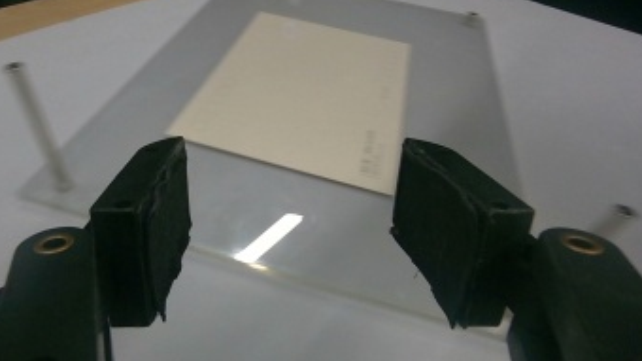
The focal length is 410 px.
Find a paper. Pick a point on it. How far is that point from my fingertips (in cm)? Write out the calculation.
Where the fingertips would meet: at (286, 169), depth ≈ 10.8 cm
Paper: at (297, 104), depth ≈ 27.0 cm
Forward = object depth − fingertip depth = 27.0 − 10.8 = 16.2 cm
Right of the fingertips ≈ 1.4 cm
Down from the fingertips ≈ -5.0 cm
Total distance = √(forward² + right² + down²) = √(16.2² + 1.4² + (-5.0)²) = 17.0 cm
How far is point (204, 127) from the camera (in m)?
0.246
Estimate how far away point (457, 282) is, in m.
0.068
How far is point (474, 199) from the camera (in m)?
0.066
